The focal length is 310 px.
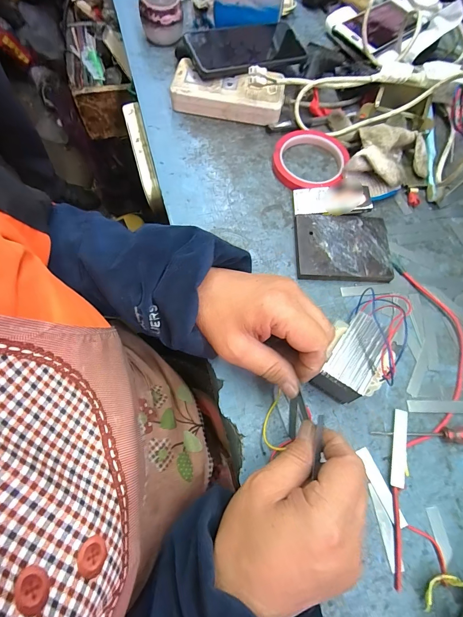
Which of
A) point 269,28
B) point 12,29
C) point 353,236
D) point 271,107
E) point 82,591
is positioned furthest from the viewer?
point 12,29

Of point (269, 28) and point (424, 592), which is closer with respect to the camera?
point (424, 592)

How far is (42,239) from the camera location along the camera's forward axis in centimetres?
28.5

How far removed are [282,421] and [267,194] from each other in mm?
269

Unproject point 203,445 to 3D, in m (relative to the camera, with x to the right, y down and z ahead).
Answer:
(-0.030, 0.148, 0.339)

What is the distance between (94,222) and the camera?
0.322 m

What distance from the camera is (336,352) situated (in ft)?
0.877

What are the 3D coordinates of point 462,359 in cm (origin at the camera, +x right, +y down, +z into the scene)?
(24.0, 5.3, 32.6)

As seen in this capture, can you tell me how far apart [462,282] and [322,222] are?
17.4cm

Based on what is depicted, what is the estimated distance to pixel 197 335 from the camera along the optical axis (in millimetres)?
262

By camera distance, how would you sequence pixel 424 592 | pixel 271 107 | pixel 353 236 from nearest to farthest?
1. pixel 424 592
2. pixel 353 236
3. pixel 271 107

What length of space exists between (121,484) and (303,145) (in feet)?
1.429

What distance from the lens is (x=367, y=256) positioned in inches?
13.86

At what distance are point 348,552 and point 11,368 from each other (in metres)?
0.219

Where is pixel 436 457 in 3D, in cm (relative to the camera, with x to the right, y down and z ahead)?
(18.9, 13.7, 29.0)

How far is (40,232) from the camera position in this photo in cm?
28.0

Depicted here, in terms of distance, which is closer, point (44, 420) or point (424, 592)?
point (44, 420)

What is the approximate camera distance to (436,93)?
1.405 ft

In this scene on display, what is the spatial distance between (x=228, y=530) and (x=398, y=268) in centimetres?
31.1

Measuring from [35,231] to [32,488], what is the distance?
215mm

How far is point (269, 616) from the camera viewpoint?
190mm

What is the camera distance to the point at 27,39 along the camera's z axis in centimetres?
153.5

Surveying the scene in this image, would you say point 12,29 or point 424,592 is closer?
point 424,592
